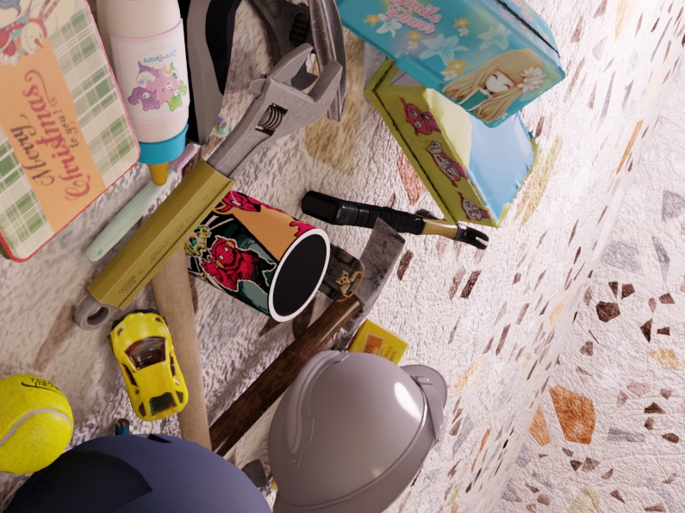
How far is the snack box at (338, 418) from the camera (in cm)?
97.8
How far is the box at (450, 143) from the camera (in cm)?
86.4
